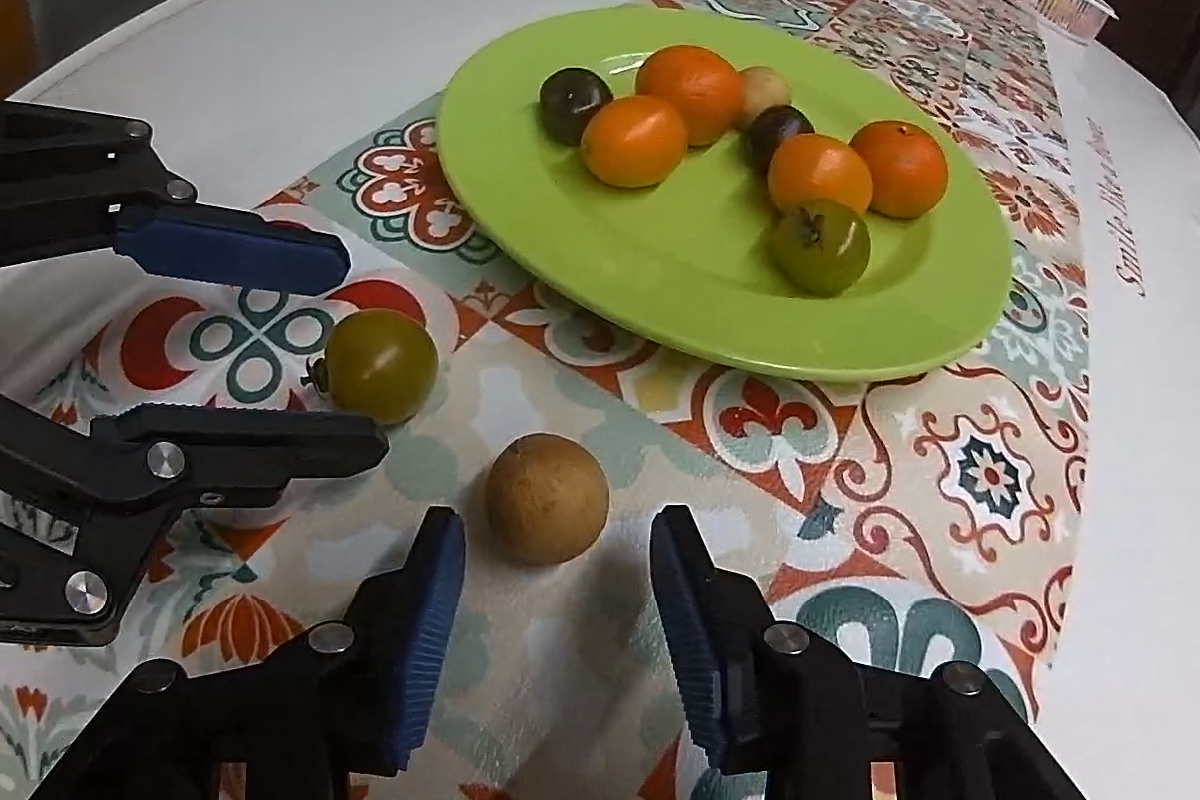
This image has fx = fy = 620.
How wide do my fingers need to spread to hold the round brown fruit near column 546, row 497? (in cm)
2.5
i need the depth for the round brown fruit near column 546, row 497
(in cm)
11.6
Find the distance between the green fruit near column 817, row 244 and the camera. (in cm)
16.3
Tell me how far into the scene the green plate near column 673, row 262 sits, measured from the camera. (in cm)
17.5
